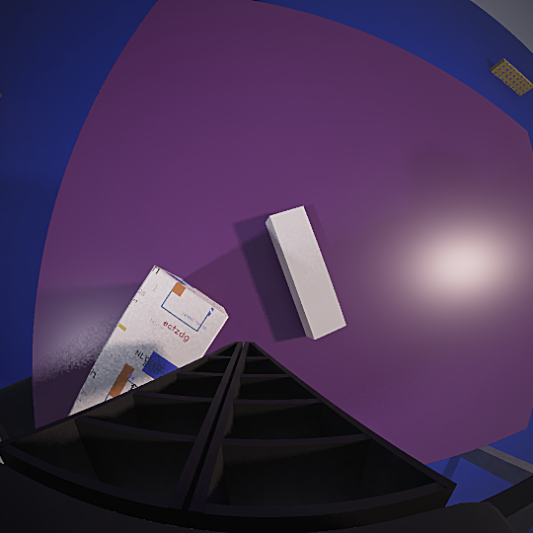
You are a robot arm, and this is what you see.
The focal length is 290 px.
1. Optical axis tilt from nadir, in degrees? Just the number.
11
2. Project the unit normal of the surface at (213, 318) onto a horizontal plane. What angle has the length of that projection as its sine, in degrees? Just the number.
0
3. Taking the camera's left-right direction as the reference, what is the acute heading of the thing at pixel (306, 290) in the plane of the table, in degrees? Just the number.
70
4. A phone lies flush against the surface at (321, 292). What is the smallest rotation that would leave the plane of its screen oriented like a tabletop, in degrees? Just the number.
0
